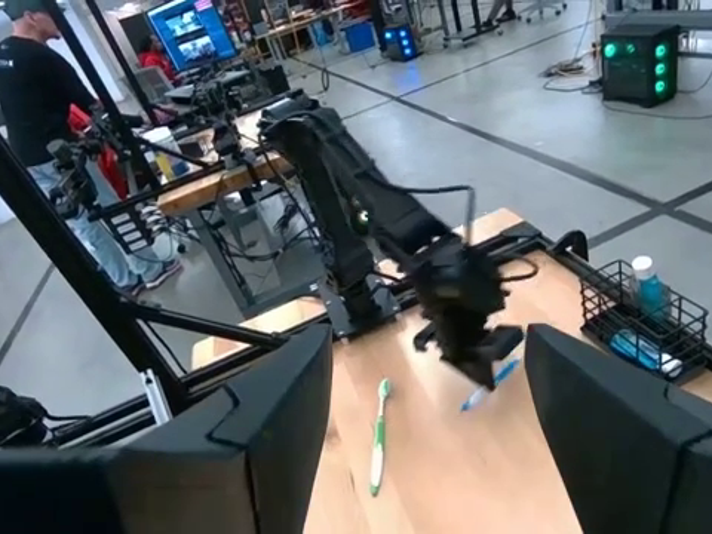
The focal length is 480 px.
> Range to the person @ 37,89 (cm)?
238.8 cm
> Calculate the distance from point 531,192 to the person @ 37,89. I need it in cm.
265.2 cm
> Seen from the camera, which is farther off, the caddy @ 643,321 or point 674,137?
Point 674,137
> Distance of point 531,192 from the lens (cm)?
283.0 cm
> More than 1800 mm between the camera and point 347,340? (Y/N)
N
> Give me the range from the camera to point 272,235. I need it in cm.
292.4 cm
